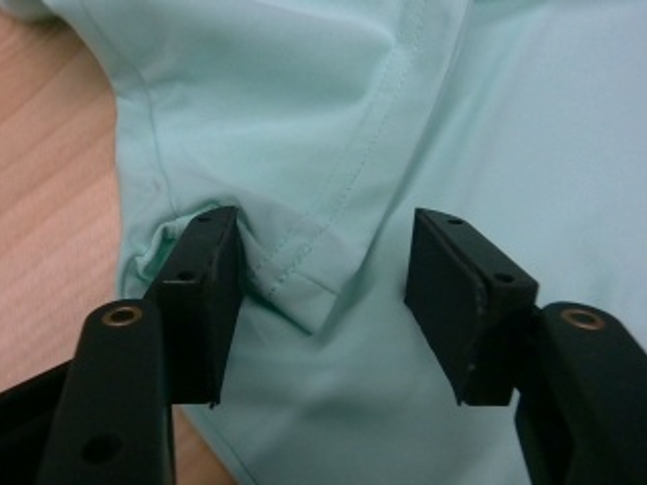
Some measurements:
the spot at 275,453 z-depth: 85 millimeters.
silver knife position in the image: No silver knife in this image.
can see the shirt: True.
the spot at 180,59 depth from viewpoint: 115 millimeters.
